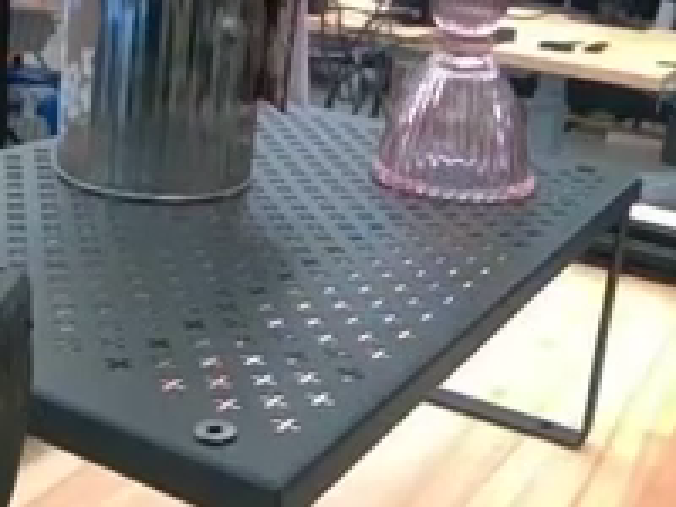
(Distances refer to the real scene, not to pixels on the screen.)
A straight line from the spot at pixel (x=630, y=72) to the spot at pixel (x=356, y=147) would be 162.4 cm long.
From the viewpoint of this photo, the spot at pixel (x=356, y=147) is 50.4 cm away.
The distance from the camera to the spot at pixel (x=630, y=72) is 201.1 cm.
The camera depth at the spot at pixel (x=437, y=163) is 43.8 cm.
